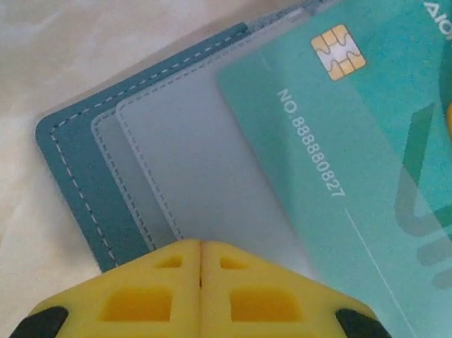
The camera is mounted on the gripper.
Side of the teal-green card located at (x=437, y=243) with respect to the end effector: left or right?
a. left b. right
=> b
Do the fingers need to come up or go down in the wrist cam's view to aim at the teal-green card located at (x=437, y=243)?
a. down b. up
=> b
